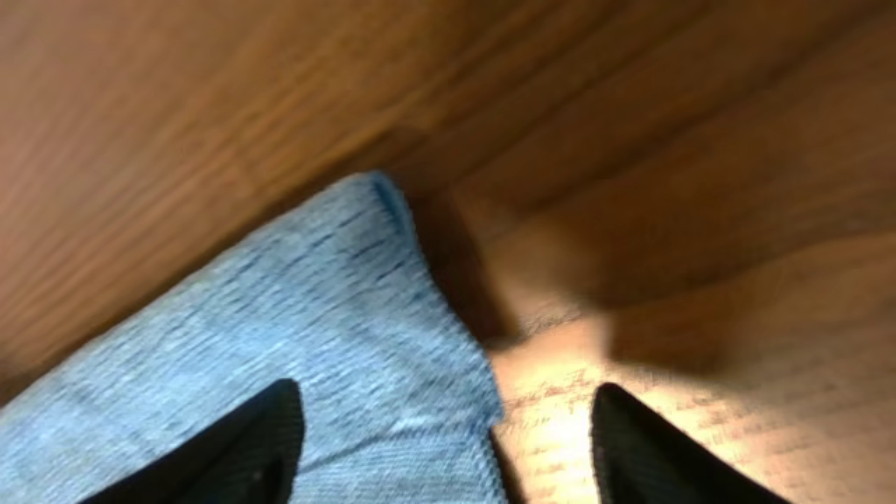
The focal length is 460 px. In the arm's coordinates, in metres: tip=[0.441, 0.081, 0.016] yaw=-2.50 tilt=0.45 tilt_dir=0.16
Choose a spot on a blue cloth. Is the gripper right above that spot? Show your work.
Blue cloth: pixel (312, 308)
Where the gripper would land: (473, 375)
Offset right in the picture ≈ -0.045 m
Offset up in the picture ≈ 0.011 m
Picture right, in the arm's axes = (cos(yaw), sin(yaw)) = (cos(-2.50), sin(-2.50)) = (-0.801, -0.598)
Picture up, in the arm's axes = (-sin(yaw), cos(yaw)) = (0.598, -0.801)
Move = offset right * picture right + offset up * picture up = -0.045 * (-0.801, -0.598) + 0.011 * (0.598, -0.801) = (0.043, 0.018) m
Target = tip + move = (0.441, 0.081) + (0.043, 0.018) = (0.484, 0.099) m
Length of the move = sqrt(0.043^2 + 0.018^2) = 0.047 m
Lined up (within 0.02 m)? 0.047 >= 0.02, so no
